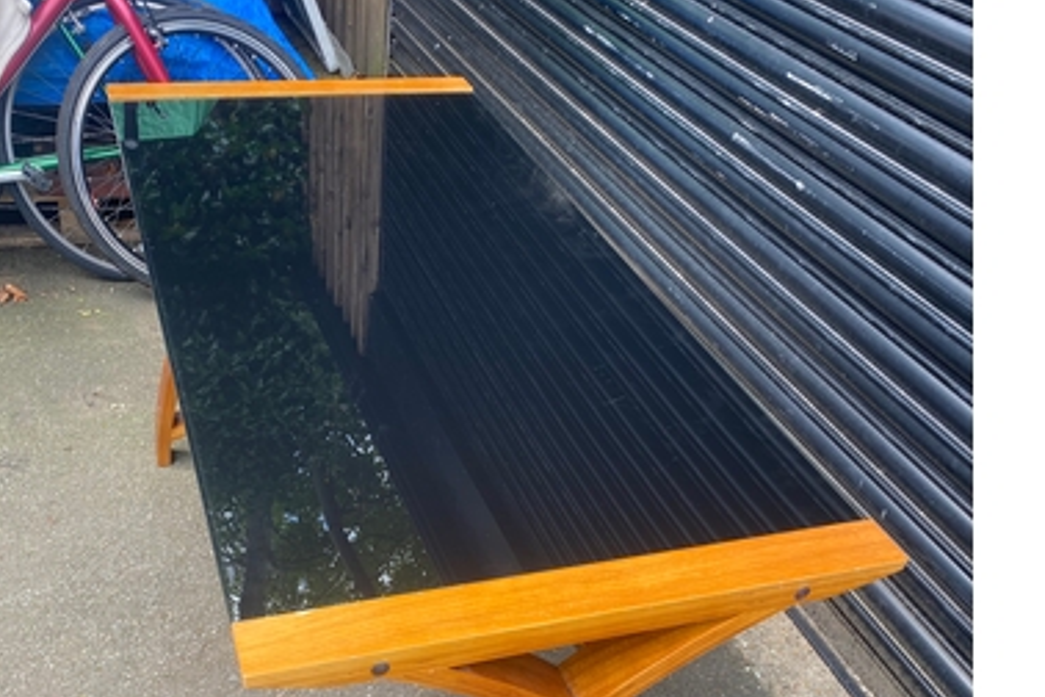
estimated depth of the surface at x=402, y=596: 133.1 cm
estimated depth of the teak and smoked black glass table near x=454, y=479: 149.9 cm
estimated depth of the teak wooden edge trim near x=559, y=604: 133.3 cm
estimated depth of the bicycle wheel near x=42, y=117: 325.5 cm
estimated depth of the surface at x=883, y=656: 219.1 cm
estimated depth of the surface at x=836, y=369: 215.6 cm
